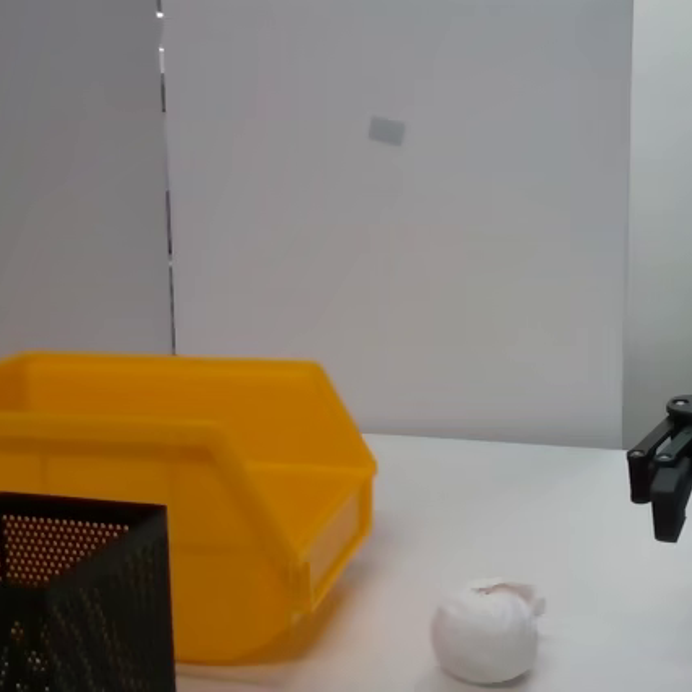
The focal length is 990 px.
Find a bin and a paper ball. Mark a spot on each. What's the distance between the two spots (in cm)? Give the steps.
Bin: pixel (190, 481), depth: about 44.1 cm
Paper ball: pixel (488, 631), depth: about 44.8 cm
Offset in the image plane: about 14.9 cm
Depth offset = 44.8 - 44.1 = 0.7 cm
Distance = sqrt(offset in the image plane^2 + depth offset^2) = sqrt(14.9^2 + 0.7^2) = 14.9 cm
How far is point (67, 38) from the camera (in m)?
0.750
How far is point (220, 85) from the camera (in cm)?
88.0
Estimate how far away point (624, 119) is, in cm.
81.8
